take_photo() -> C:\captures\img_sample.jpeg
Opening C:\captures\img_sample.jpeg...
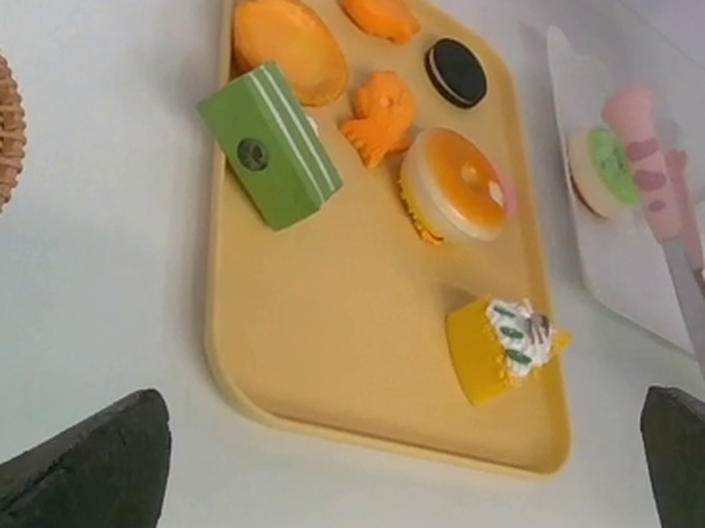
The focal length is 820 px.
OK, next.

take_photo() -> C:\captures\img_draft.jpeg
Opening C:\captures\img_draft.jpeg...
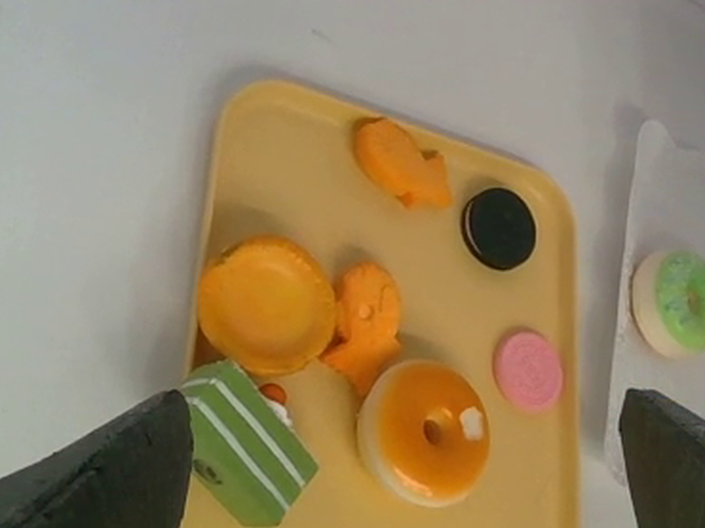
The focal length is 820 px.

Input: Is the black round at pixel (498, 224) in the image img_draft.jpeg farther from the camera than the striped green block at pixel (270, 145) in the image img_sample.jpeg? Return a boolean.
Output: True
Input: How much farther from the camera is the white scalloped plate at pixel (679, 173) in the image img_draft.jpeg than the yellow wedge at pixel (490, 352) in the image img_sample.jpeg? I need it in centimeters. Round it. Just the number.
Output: 17
